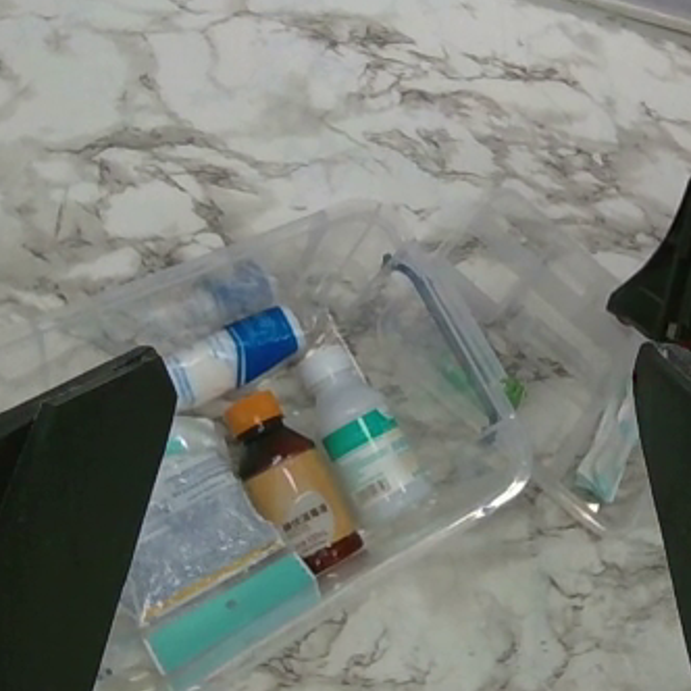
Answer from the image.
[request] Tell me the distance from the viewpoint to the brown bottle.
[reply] 420 mm
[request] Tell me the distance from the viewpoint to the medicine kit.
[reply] 436 mm
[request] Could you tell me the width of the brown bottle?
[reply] 41 mm
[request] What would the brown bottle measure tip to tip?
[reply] 97 mm
